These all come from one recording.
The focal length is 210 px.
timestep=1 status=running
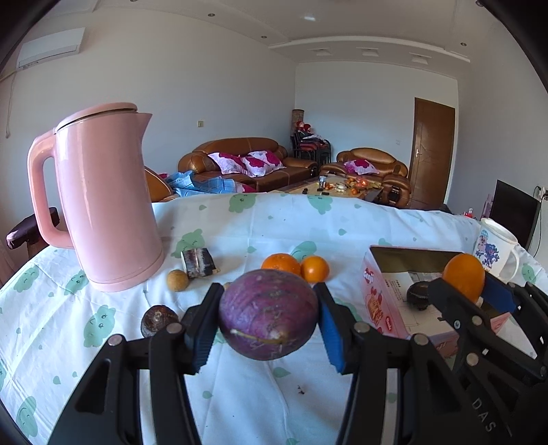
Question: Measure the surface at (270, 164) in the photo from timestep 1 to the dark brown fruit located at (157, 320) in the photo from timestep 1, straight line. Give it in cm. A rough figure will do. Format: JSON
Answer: {"estimate_cm": 289}

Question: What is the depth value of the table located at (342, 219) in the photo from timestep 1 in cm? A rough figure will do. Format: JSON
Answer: {"estimate_cm": 34}

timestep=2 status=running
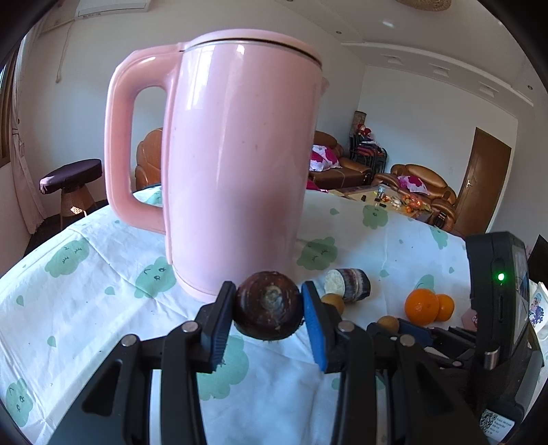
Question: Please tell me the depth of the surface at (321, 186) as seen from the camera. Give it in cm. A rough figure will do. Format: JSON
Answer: {"estimate_cm": 228}

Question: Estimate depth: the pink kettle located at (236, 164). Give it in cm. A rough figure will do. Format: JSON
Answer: {"estimate_cm": 13}

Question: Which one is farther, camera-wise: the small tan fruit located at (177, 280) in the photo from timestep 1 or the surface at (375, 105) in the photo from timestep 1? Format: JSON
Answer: {"estimate": "surface at (375, 105) in the photo from timestep 1"}

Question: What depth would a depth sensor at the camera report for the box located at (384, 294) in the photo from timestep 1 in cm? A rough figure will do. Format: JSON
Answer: {"estimate_cm": 18}

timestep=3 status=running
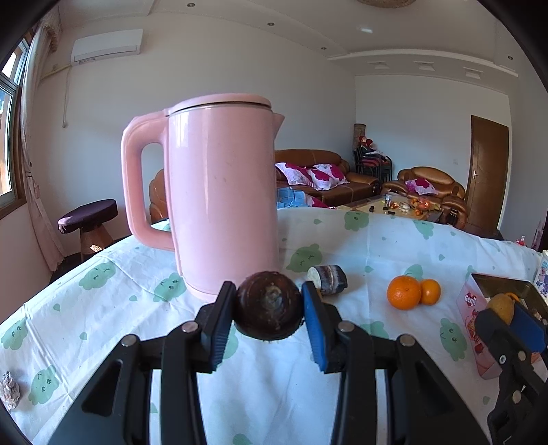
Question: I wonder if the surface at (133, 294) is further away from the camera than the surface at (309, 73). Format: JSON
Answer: {"estimate": false}

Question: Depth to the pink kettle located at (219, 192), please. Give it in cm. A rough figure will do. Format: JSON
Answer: {"estimate_cm": 20}

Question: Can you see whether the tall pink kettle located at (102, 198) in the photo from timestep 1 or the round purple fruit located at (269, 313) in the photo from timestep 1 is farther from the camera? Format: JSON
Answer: {"estimate": "tall pink kettle"}

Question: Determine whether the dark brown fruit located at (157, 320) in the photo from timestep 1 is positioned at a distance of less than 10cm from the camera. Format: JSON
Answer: {"estimate": false}

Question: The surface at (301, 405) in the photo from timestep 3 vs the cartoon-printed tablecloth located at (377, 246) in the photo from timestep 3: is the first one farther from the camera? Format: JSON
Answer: {"estimate": false}

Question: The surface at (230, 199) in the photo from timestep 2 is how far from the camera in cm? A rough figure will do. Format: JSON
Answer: {"estimate_cm": 15}

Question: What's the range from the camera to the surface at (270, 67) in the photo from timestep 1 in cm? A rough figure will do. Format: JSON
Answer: {"estimate_cm": 314}

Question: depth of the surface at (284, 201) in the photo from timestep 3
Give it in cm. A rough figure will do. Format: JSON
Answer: {"estimate_cm": 148}

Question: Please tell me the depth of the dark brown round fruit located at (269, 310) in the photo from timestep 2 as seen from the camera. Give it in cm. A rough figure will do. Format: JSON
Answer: {"estimate_cm": 10}

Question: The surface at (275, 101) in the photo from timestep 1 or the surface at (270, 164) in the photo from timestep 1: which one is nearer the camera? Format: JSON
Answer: {"estimate": "surface at (270, 164) in the photo from timestep 1"}

